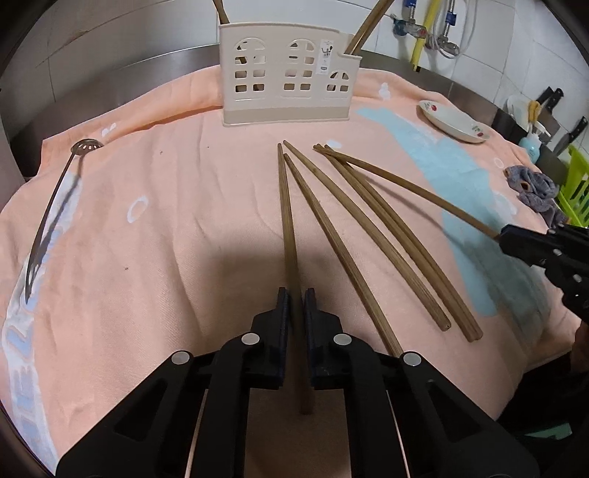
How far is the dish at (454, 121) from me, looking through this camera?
About 405 millimetres
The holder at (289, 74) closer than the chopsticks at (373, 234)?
Nope
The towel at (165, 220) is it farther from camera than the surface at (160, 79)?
Nope
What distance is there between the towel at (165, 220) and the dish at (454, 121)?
About 616 millimetres
